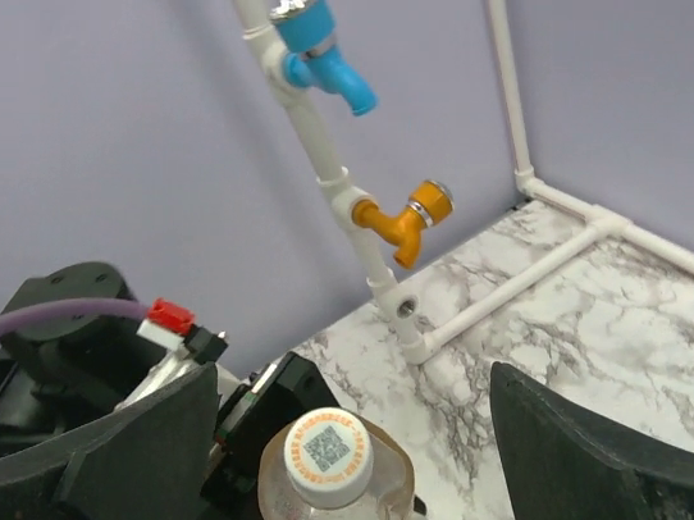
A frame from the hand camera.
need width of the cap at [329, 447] 2.9 centimeters
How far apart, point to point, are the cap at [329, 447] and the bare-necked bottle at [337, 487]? 1.3 centimeters
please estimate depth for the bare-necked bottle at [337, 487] 15.8 centimeters
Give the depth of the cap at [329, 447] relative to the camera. 16.3 centimeters
